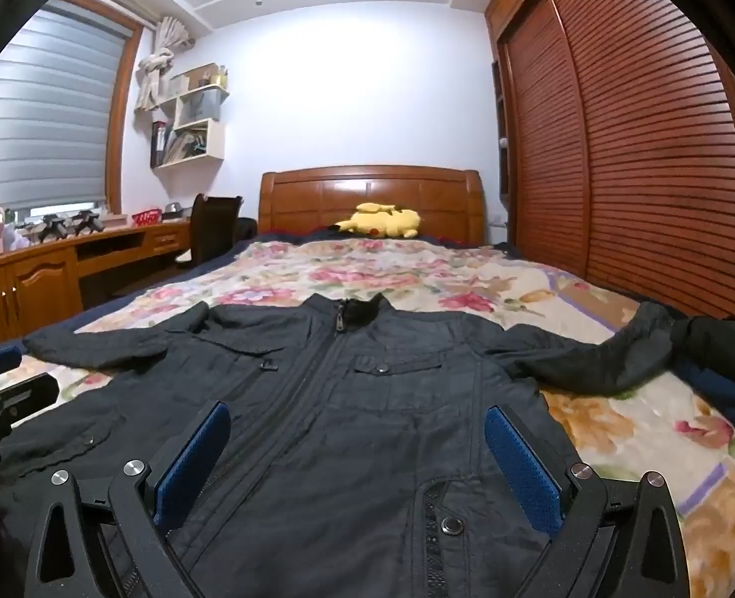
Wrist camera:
1. how far the spot at [439, 377] from the spot at [189, 180]
In centimetres, please. Leave out the unit.
239
2. Give the depth of the spot at [189, 180] relative to the camera. In centimetres, please. Leave out the unit.
196
3. farther from camera: the spot at [285, 135] or the spot at [117, 238]?
spot at [285, 135]
4. Can you tell me whether the spot at [316, 219] or the spot at [439, 377] is closer to the camera?
spot at [439, 377]
5. Please estimate how far the spot at [141, 214] lies from the spot at [117, 238]. In centimetres, please. Leave out the unit.
46
6. Can you tell how far the spot at [448, 95] is from the camera? In centimetres, please. Leave out the unit.
171
7. What distance is the spot at [141, 214] from the camera at? In centimetres, please. Leave out the unit.
153
